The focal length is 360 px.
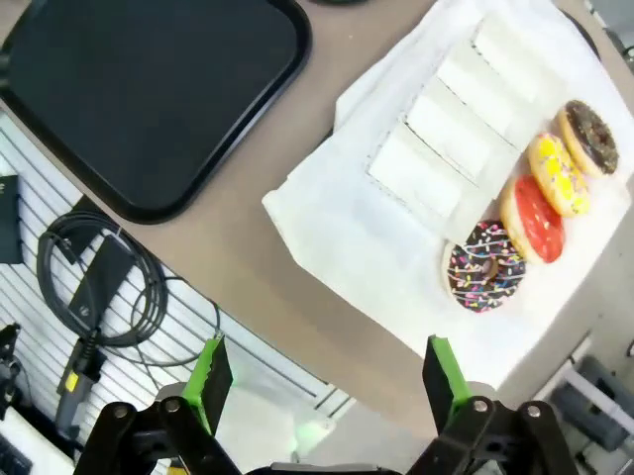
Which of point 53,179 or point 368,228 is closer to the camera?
point 368,228

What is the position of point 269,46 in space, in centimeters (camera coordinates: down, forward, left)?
(-18.9, 30.3, 4.5)

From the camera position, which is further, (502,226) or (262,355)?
(262,355)

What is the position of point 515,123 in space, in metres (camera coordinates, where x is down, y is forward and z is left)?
(-0.111, 0.279, -0.180)

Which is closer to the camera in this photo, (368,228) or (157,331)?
(368,228)

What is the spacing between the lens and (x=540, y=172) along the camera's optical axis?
285 millimetres

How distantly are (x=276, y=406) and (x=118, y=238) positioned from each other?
1.223ft

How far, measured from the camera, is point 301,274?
0.350 m

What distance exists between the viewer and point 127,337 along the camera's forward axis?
1.678ft

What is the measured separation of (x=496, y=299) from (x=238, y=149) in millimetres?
288

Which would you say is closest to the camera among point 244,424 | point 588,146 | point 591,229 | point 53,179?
point 588,146

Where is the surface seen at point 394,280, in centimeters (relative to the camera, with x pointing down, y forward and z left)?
(3.4, 33.6, -7.4)

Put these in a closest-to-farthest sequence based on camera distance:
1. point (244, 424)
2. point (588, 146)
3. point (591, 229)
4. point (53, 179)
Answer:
point (588, 146)
point (591, 229)
point (53, 179)
point (244, 424)

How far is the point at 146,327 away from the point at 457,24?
1.886ft

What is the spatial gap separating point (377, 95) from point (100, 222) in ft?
1.368

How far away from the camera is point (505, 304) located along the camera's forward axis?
348 mm

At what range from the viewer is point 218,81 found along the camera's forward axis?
12.06 inches

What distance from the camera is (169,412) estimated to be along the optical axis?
0.285ft

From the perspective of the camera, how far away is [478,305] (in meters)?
0.321

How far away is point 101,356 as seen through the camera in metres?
0.505

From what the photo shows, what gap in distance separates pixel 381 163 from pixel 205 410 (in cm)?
23.6

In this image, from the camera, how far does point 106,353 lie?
51.3 cm

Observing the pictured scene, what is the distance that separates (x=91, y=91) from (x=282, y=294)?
292 millimetres
